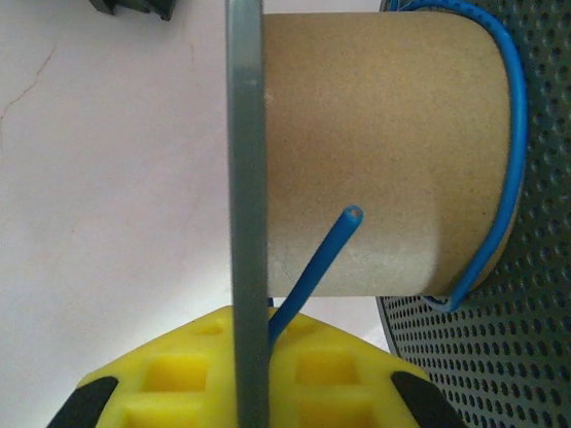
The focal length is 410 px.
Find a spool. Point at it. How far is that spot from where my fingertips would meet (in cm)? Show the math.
Where the fingertips would meet: pixel (255, 331), depth ≈ 9.4 cm
Spool: pixel (388, 109), depth ≈ 9.1 cm
Forward = object depth - fingertip depth = 9.1 - 9.4 = -0.3 cm
Right of the fingertips ≈ 3.0 cm
Down from the fingertips ≈ -5.1 cm
Straight-line distance = √(forward² + right² + down²) = √((-0.3)² + 3.0² + (-5.1)²) = 5.9 cm
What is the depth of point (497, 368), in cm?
9.8
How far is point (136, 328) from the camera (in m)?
0.304
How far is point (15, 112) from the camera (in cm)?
31.2
